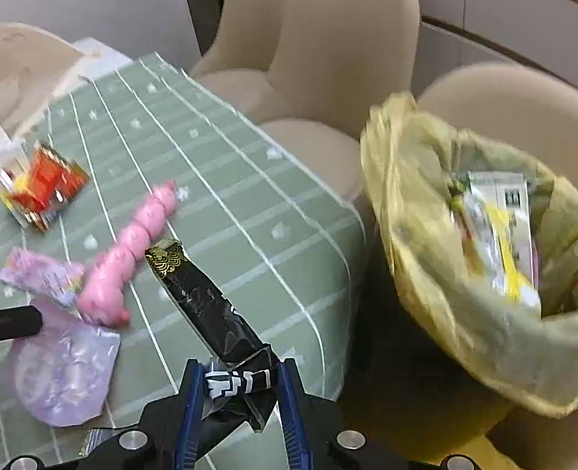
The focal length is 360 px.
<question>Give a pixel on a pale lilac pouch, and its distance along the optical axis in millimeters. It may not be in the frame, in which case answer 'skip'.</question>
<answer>(65, 371), 175 millimetres</answer>
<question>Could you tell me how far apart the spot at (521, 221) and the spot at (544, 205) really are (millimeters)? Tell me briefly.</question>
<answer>Estimated: 39 millimetres.</answer>
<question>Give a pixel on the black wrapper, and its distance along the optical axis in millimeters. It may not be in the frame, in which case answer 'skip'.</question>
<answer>(206, 306), 128 millimetres</answer>
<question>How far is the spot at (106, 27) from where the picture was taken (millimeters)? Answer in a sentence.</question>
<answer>The camera is 1601 millimetres from the spot at (106, 27).</answer>
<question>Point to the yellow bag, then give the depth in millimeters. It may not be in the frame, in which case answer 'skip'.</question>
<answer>(493, 274), 203 millimetres</answer>
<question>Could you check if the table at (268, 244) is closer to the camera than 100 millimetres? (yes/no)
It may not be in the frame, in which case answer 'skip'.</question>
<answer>No</answer>
